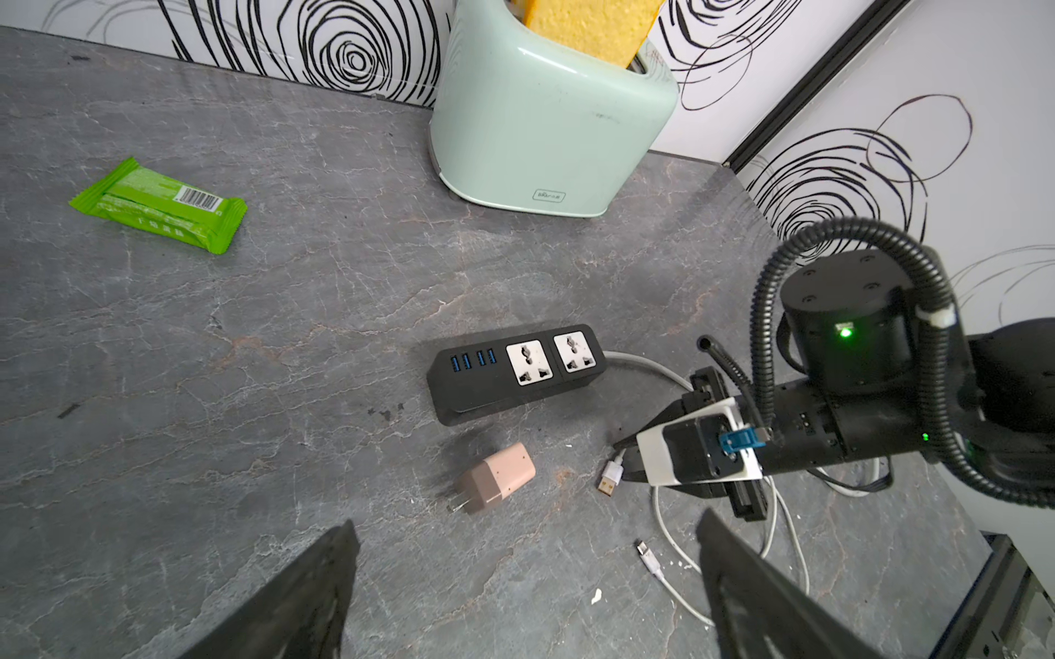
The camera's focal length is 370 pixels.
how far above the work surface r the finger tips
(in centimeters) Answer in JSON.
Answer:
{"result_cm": 18.5}
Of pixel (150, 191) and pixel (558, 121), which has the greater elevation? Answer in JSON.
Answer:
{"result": "pixel (558, 121)"}
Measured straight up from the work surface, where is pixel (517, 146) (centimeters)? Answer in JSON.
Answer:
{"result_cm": 8.8}
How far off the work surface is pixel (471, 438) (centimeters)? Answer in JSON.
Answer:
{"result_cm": 0.0}
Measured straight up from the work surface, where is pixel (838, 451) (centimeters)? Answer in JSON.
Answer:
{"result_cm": 14.2}
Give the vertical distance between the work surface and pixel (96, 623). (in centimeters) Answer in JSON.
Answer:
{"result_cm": 0.0}
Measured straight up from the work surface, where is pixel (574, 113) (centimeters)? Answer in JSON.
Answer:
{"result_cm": 13.0}
